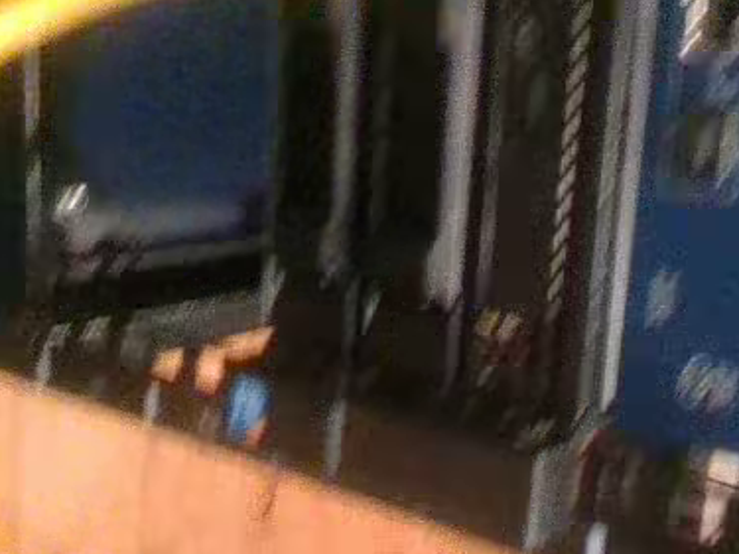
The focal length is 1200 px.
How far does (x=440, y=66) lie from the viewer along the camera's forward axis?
258 millimetres

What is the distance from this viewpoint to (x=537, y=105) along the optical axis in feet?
0.82

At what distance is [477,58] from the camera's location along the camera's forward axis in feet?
0.83

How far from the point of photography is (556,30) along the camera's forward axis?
0.24 m

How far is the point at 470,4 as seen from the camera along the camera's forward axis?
9.87 inches

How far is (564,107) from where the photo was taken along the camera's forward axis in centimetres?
24.7

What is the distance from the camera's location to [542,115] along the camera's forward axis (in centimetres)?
25.0
